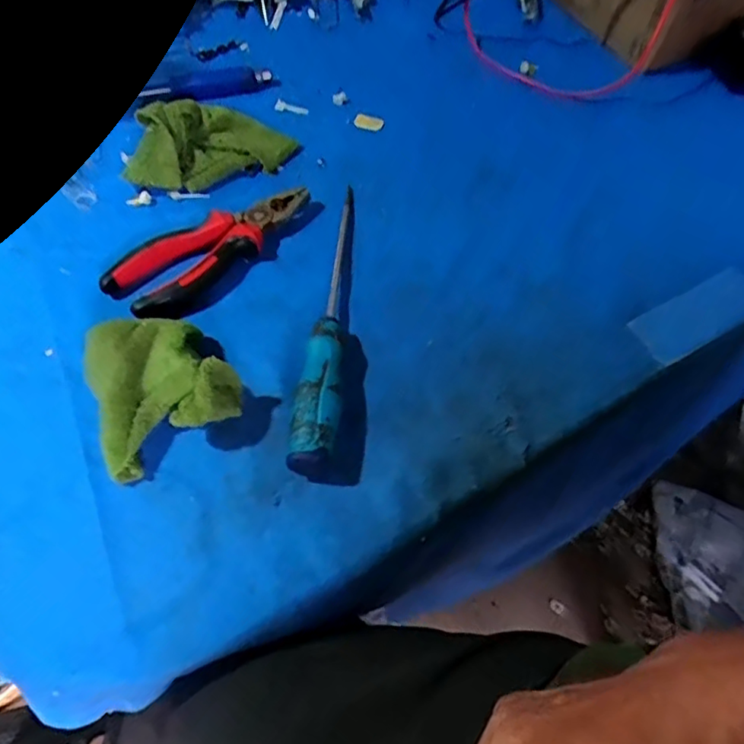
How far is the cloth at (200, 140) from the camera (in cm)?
48.0
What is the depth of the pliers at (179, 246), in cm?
43.6
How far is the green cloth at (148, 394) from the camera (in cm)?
35.9
